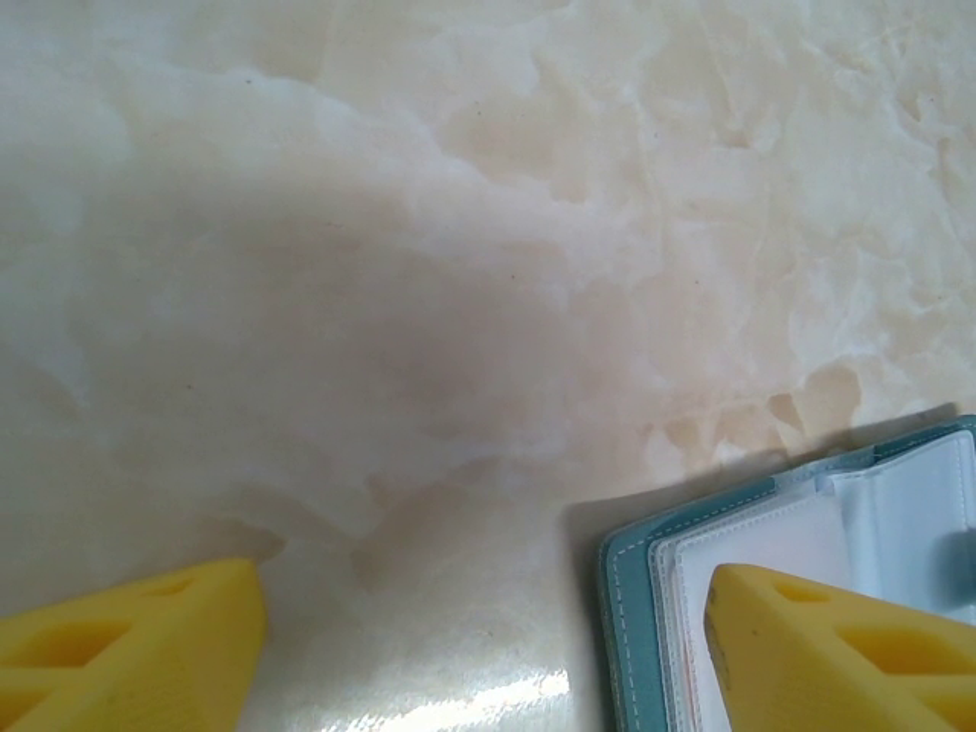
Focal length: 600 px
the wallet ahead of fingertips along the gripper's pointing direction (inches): 2.2
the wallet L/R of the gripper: right
